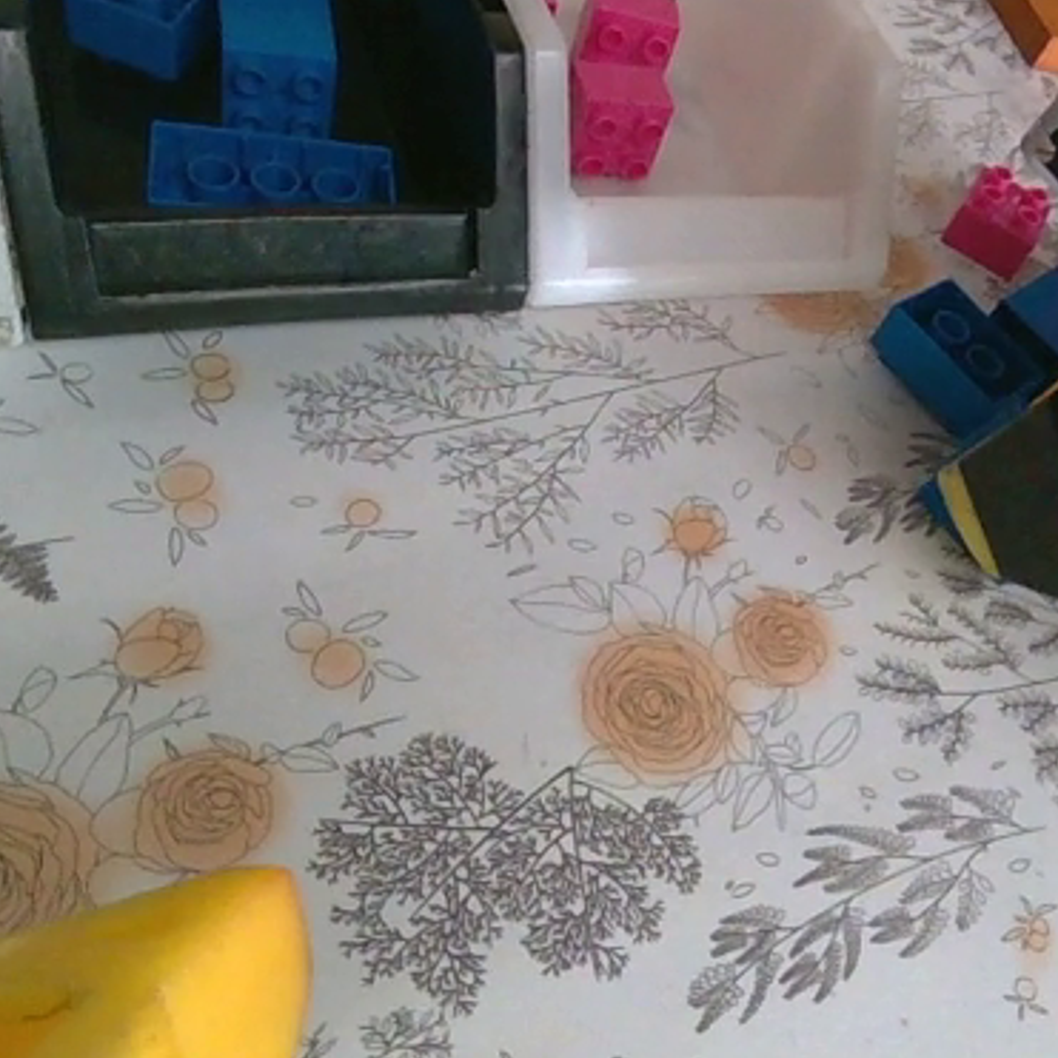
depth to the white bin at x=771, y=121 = 15.1 inches
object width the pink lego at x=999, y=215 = 1.3 inches
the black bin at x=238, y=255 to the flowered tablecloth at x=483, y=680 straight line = 4.7 inches
